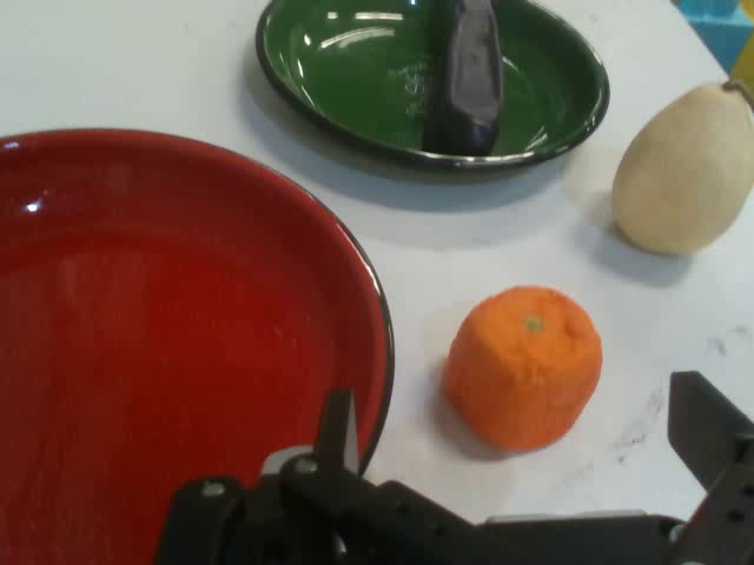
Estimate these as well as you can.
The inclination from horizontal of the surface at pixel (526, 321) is 1 deg.
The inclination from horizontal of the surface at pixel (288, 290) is 26 deg.
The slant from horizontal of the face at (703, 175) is 67 deg.
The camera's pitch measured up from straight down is 42 deg.
